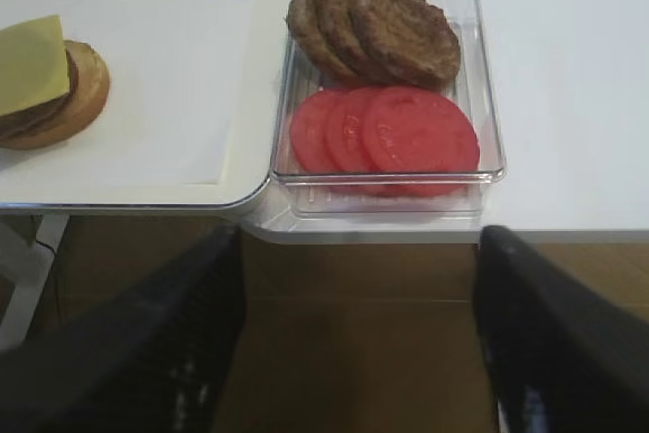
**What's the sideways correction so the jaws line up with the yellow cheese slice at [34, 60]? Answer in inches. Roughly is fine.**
I'd say 9 in to the left.

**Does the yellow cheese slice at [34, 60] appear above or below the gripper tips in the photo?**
In the photo, the yellow cheese slice at [34, 60] is above the gripper tips.

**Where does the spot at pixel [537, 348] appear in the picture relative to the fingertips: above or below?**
In the picture, the spot at pixel [537, 348] is below the fingertips.

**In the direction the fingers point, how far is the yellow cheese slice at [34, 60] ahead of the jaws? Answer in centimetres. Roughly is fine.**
Around 27 cm to go.

